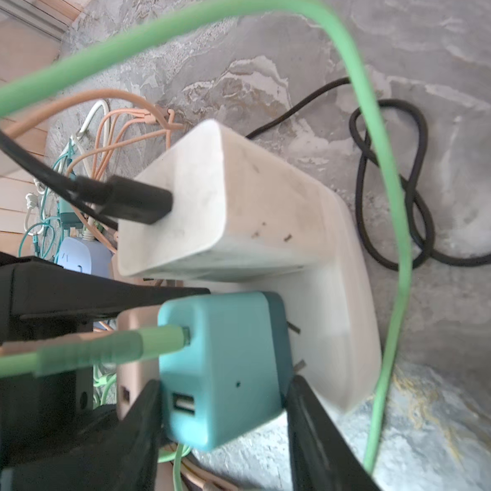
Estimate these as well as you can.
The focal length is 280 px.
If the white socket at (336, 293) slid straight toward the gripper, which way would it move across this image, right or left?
Left
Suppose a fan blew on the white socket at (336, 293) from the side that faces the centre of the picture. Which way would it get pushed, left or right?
Right
